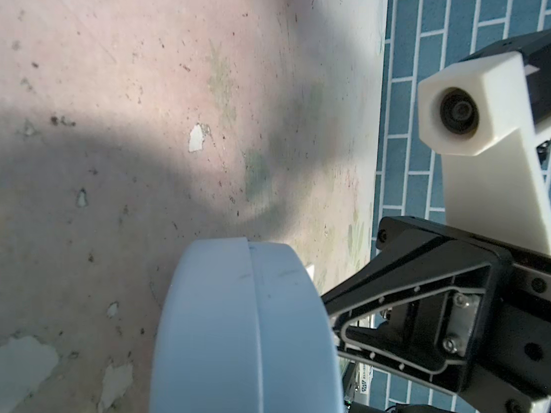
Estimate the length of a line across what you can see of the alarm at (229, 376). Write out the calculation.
True size ~ 4.1 cm
Edge pixels: (151, 376), (340, 376)
Size in pixels = 340 - 151 = 189 px
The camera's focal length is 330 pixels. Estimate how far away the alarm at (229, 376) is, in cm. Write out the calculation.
Distance from the camera = focal length * true size / size in pixels = 330 * 4.1 / 189 = 7.2 cm
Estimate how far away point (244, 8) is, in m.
0.158
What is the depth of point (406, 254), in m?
0.166
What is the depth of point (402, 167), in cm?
62.5
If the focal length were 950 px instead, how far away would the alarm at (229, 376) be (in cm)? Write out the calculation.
Distance from the camera = focal length * true size / size in pixels = 950 * 4.1 / 189 = 20.6 cm
